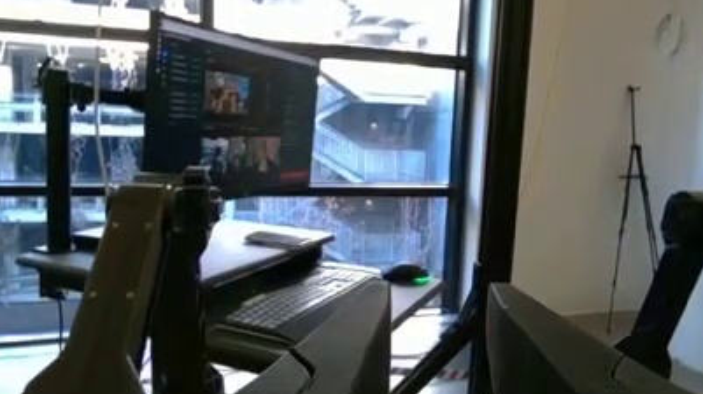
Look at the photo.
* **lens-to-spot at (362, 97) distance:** 3.61 m.
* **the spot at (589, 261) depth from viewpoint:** 3.59 m.
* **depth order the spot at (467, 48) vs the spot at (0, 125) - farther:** The spot at (467, 48).
